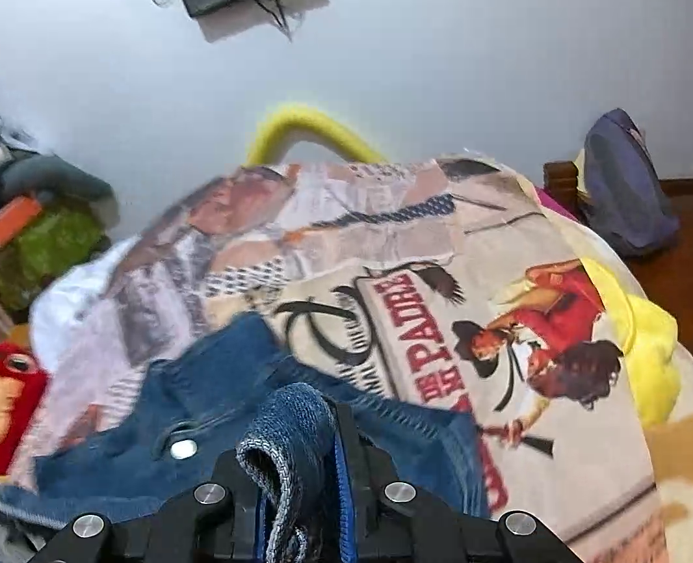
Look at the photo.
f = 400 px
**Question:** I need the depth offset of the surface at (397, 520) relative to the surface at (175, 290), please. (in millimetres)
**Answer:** -497 mm.

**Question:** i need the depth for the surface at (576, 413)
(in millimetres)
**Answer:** 274 mm.

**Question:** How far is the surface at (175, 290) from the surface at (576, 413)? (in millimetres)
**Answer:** 544 mm.

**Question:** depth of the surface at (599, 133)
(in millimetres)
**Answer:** 1090 mm.

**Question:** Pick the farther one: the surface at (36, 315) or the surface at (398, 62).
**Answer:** The surface at (398, 62).

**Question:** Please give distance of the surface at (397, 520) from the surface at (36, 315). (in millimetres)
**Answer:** 1038 mm.

